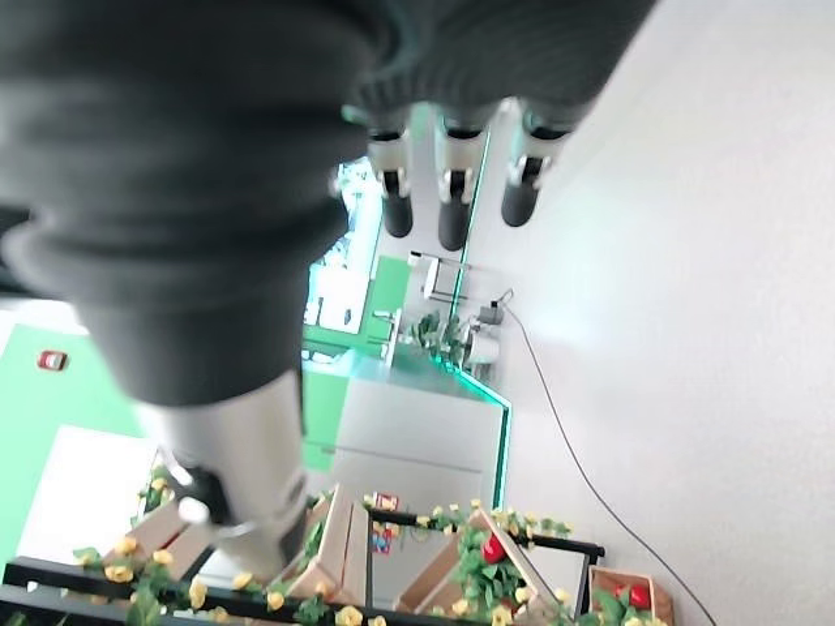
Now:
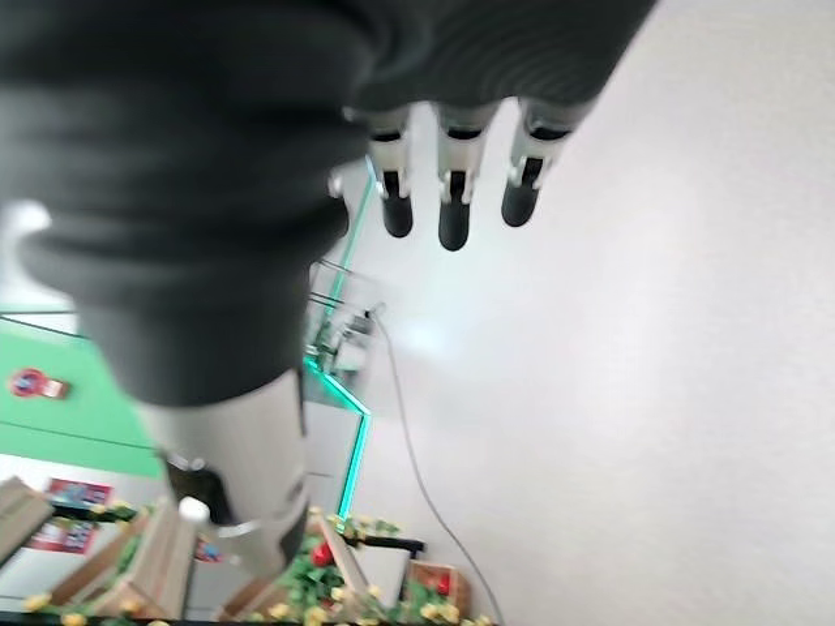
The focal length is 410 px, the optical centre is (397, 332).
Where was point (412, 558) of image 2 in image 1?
[592, 564]
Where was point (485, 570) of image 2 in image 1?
[692, 581]
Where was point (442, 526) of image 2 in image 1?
[624, 528]
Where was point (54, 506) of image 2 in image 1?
hidden
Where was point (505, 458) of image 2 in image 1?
[706, 448]
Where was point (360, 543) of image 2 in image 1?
[530, 542]
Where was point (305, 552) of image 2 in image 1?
[473, 547]
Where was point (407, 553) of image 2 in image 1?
[584, 557]
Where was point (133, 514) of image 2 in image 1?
[316, 501]
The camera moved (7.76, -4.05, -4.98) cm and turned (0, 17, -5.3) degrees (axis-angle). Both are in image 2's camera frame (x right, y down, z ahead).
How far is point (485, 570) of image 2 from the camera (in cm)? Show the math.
In image 1: (692, 581)
Lens distortion: small
With the camera's turn undone = (692, 581) rotated by (0, -17, 5.3) degrees = (517, 564)
Disparity in x = 517 − 485 = 32 px
Pixels from centre = 517 − 397 = 120 px
Depth = (focal length × move right − pixels from centre × move ahead) / disparity = (410 × 7.76 − 120 × (-4.98)) / 32 = (3181.6 − (-597.6)) / 32 = 3779.2 / 32 = 118.1 cm
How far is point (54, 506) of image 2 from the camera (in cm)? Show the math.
In image 1: hidden, so can't triangulate
Depth by eye ≈ 91.9 cm
